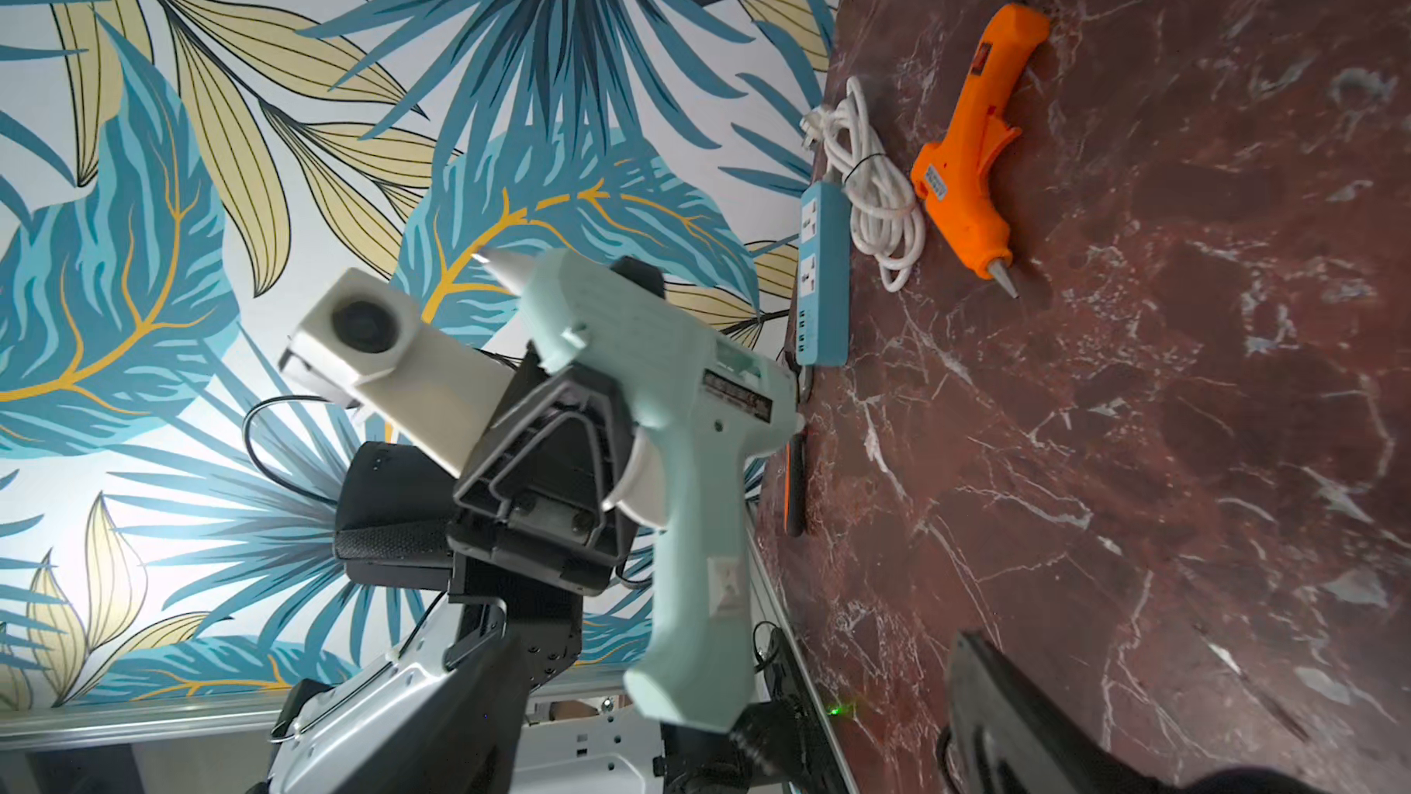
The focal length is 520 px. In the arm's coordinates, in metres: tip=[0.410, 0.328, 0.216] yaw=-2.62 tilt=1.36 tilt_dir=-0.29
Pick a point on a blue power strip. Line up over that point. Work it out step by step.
Blue power strip: pixel (824, 241)
Spot straight below the gripper: (1403, 629)
Gap right in the image ≈ -0.273 m
Gap up in the image ≈ 0.270 m
Image right, in the arm's axes = (cos(yaw), sin(yaw)) = (cos(-2.62), sin(-2.62)) = (-0.867, -0.498)
Image up, in the arm's axes = (-sin(yaw), cos(yaw)) = (0.498, -0.867)
Move = gap right × image right + gap up × image up = -0.273 × (-0.867, -0.498) + 0.270 × (0.498, -0.867) = (0.371, -0.098) m
New position = tip + move = (0.410, 0.328) + (0.371, -0.098) = (0.781, 0.230) m
Length of the move = √(0.371² + (-0.098)²) = 0.384 m
Lined up before the move (within 0.02 m)? 0.384 ≥ 0.02, so no
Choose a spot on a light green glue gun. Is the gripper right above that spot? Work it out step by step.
Light green glue gun: pixel (710, 400)
Spot straight below the gripper: (1403, 629)
Gap right in the image ≈ -0.057 m
Gap up in the image ≈ 0.062 m
Image right, in the arm's axes = (cos(yaw), sin(yaw)) = (cos(-2.62), sin(-2.62)) = (-0.867, -0.498)
Image up, in the arm's axes = (-sin(yaw), cos(yaw)) = (0.498, -0.867)
Move = gap right × image right + gap up × image up = -0.057 × (-0.867, -0.498) + 0.062 × (0.498, -0.867) = (0.080, -0.025) m
New position = tip + move = (0.410, 0.328) + (0.080, -0.025) = (0.490, 0.303) m
Length of the move = √(0.080² + (-0.025)²) = 0.084 m
Lined up (within 0.02 m)? 0.084 ≥ 0.02, so no
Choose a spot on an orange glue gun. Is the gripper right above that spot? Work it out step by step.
Orange glue gun: pixel (954, 164)
Spot straight below the gripper: (1403, 629)
Gap right in the image ≈ -0.109 m
Gap up in the image ≈ 0.225 m
Image right, in the arm's axes = (cos(yaw), sin(yaw)) = (cos(-2.62), sin(-2.62)) = (-0.867, -0.498)
Image up, in the arm's axes = (-sin(yaw), cos(yaw)) = (0.498, -0.867)
Move = gap right × image right + gap up × image up = -0.109 × (-0.867, -0.498) + 0.225 × (0.498, -0.867) = (0.207, -0.141) m
New position = tip + move = (0.410, 0.328) + (0.207, -0.141) = (0.617, 0.187) m
Length of the move = √(0.207² + (-0.141)²) = 0.250 m
Lined up (within 0.02 m)? 0.250 ≥ 0.02, so no
